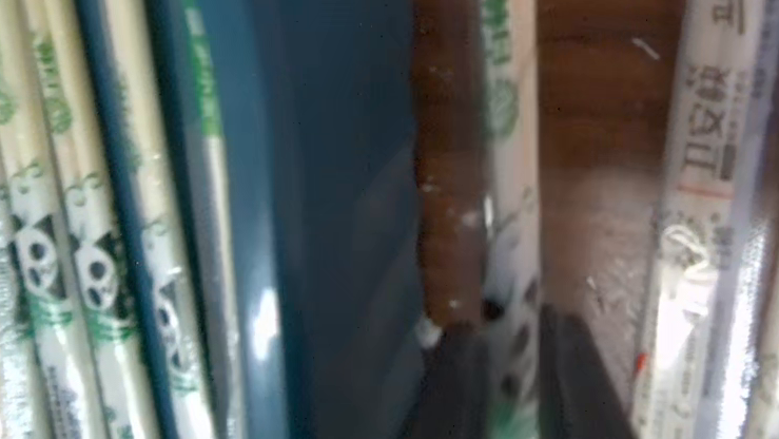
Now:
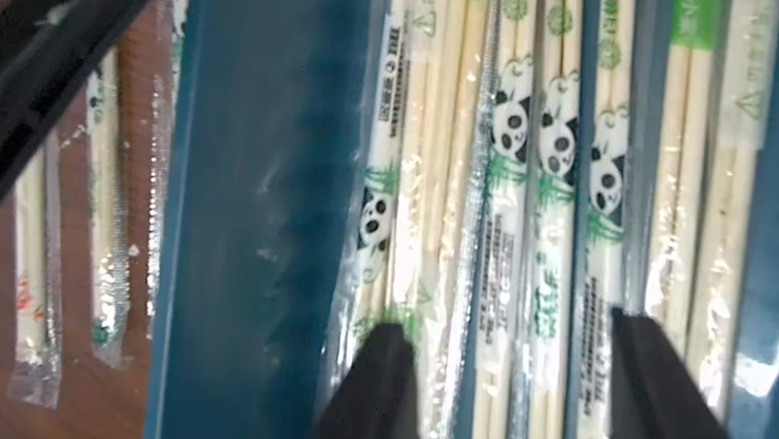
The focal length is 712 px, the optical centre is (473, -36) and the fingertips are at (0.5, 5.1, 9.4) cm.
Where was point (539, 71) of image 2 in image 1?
[52, 182]
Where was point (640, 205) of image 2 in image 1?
[199, 345]
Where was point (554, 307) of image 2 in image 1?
out of view
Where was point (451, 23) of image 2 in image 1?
out of view
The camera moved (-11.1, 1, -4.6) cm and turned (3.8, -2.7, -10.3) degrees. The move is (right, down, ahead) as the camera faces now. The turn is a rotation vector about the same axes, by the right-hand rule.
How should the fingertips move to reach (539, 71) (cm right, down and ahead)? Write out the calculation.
In image 1: (52, 182)
Lens distortion: small
Without the rotation = (52, 182) rotated by (-3.8, 2.7, 10.3) degrees = (53, 152)
Parallax in x = 53 - 539 = -486 px
Pixels from centre = 53 - 473 = -420 px
Depth = (focal length · move right - pixels from centre · move ahead) / parallax = (712 · (-11.1) - (-420) · (-4.6)) / (-486) = (-7903.2 - 1932) / (-486) = -9835.2 / (-486) = 20.2 cm
Right of the camera ≈ 1.9 cm
Down from the camera ≈ 2.8 cm
Offset = (right, down, depth) - fingertips = (1.9, 2.8, 20.2) - (0.5, 5.1, 9.4) = (1.4, -2.3, 10.8) cm
Would the fingertips close on that exact spot? no
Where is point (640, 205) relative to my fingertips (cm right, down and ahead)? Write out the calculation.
In image 1: (199, 345)
Lens distortion: small
Without the rotation = (199, 345) rotated by (-3.8, 2.7, 10.3) degrees = (159, 346)
Parallax in x = 159 - 640 = -481 px
Pixels from centre = 159 - 473 = -314 px
Depth = (focal length · move right - pixels from centre · move ahead) / parallax = (712 · (-11.1) - (-314) · (-4.6)) / (-481) = (-7903.2 - 1444.4) / (-481) = -9347.6 / (-481) = 19.4 cm
Right of the camera ≈ 4.5 cm
Down from the camera ≈ 6.1 cm
Offset = (right, down, depth) - fingertips = (4.5, 6.1, 19.4) - (0.5, 5.1, 9.4) = (4.0, 1.0, 10.0) cm
Would the fingertips close on that exact spot? no
